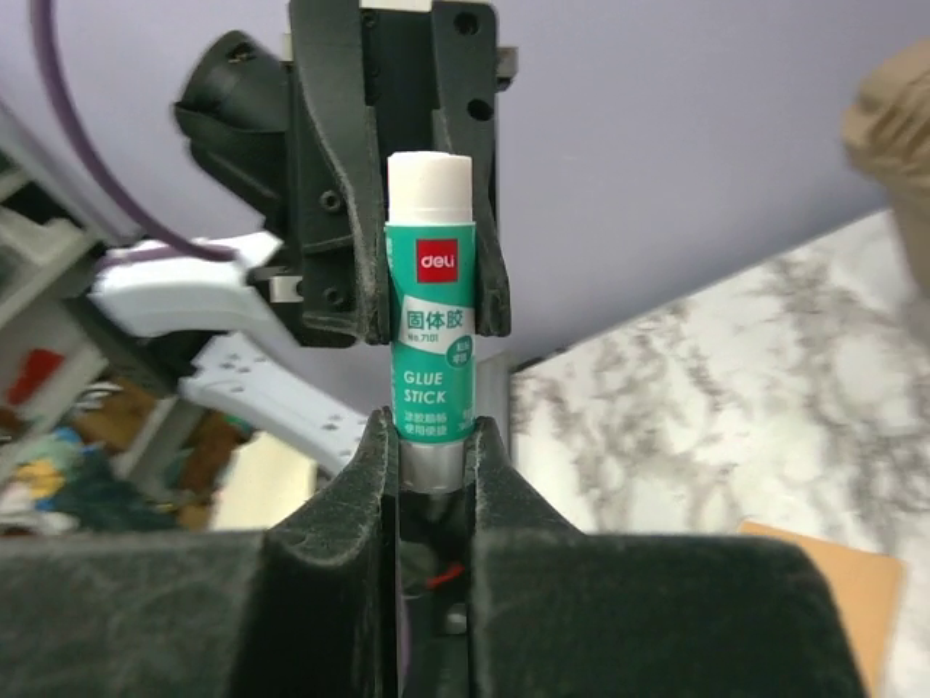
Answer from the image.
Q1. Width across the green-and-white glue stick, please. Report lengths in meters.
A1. A gripper closing on the green-and-white glue stick needs an opening of about 0.017 meters.

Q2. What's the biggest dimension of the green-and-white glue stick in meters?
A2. The physical length of the green-and-white glue stick comes to roughly 0.071 meters.

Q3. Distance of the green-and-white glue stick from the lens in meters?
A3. The estimated depth of the green-and-white glue stick from the camera is 0.113 meters.

